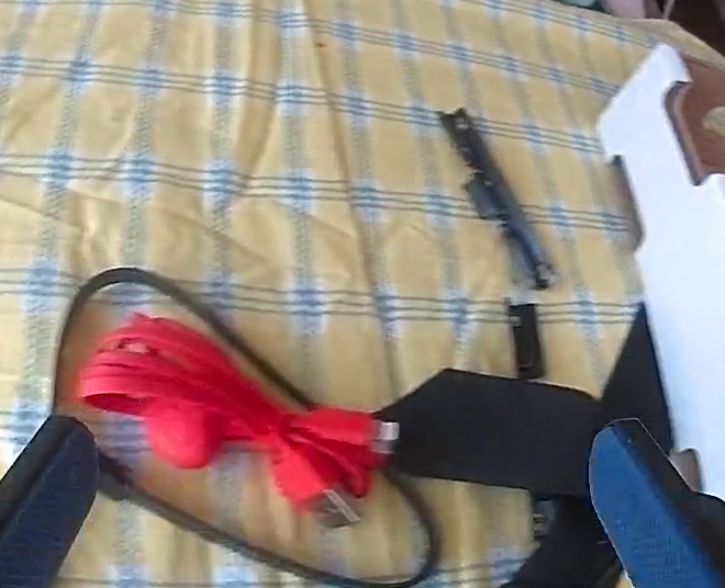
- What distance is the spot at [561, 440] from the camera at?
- 21.6cm
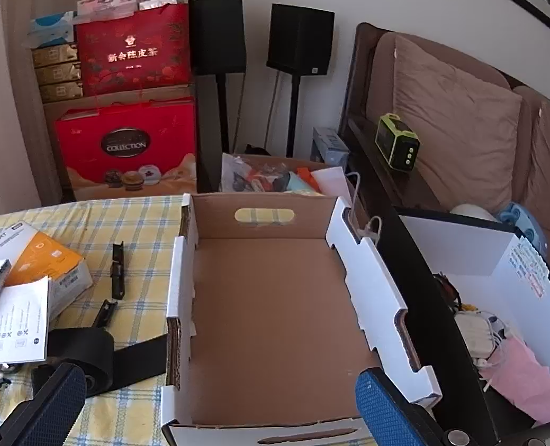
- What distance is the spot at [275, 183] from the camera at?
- 81.7cm
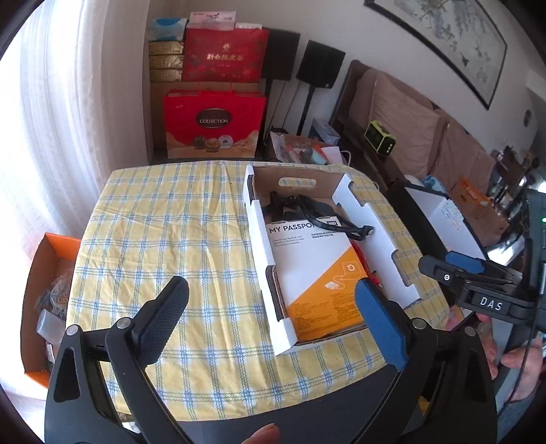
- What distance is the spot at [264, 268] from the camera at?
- 20.8cm
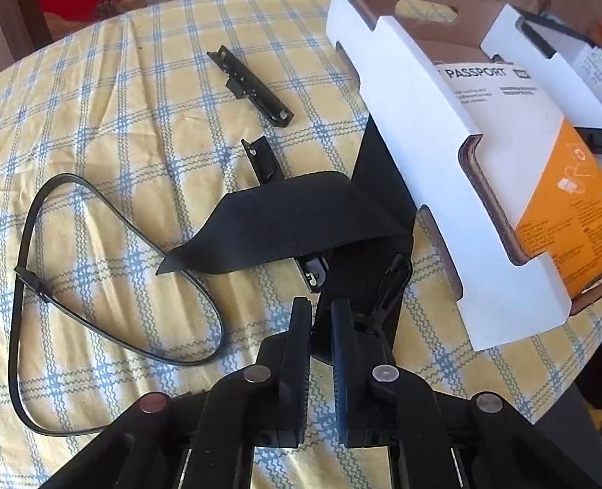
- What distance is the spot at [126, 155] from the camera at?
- 16.7cm
